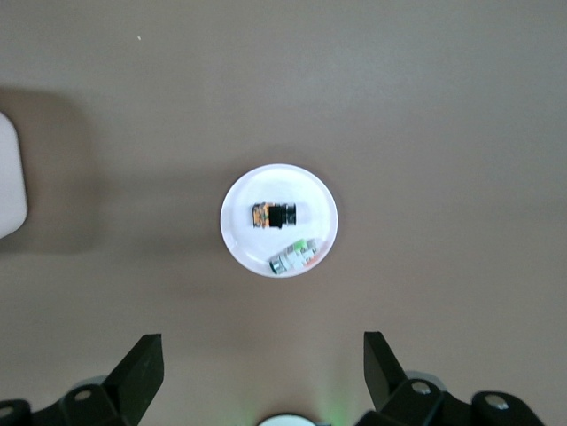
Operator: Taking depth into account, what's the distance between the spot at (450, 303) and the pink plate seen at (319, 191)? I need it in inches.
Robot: 12.3 in
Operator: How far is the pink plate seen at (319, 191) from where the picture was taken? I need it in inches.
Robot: 21.3 in
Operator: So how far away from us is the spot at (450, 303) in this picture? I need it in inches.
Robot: 23.6 in
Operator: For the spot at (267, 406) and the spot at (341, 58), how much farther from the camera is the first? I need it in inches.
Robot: 6.2 in
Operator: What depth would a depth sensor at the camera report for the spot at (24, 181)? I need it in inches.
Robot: 21.2 in
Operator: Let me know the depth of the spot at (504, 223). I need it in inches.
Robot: 22.1 in
